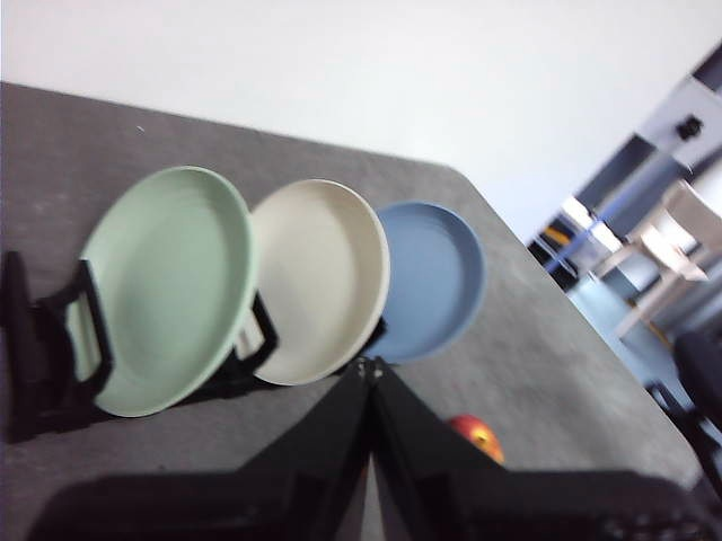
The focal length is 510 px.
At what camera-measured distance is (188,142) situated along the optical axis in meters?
0.744

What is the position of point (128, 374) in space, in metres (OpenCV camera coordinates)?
(-0.196, 0.084, 0.418)

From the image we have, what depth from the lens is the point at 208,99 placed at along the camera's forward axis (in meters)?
0.781

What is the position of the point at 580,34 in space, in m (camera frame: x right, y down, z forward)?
(0.446, -0.502, 1.090)

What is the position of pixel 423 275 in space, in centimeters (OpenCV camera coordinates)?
(6.4, 0.5, 60.1)

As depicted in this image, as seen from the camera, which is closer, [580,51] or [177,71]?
[177,71]

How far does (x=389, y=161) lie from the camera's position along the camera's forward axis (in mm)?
1064

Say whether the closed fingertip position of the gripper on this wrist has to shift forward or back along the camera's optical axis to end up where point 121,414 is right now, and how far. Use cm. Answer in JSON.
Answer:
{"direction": "forward", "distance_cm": 25.2}

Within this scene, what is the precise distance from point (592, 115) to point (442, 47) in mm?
608

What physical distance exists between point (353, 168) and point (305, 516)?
92.2cm

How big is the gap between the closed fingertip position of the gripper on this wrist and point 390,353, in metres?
0.451

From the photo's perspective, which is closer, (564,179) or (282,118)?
(282,118)

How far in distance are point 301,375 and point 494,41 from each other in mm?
806

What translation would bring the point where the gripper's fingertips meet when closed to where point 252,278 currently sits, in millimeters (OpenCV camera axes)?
(-87, -21, 245)

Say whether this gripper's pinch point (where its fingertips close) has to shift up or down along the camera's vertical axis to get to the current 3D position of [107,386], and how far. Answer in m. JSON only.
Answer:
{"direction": "down", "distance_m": 0.065}

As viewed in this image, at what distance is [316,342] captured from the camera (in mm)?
484

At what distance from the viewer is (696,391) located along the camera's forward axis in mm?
2019

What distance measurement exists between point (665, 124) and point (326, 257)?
1593 mm

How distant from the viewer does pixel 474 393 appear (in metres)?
0.680

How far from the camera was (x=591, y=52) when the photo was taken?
1.151m

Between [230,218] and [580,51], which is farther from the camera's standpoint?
[580,51]

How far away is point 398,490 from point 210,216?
0.374 meters

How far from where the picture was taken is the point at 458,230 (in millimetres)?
588

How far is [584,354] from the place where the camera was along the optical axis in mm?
903

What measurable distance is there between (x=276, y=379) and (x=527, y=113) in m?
0.984

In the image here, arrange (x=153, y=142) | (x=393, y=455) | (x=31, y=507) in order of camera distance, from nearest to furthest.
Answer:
(x=393, y=455), (x=31, y=507), (x=153, y=142)

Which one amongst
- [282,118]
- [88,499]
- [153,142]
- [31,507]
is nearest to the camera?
[88,499]
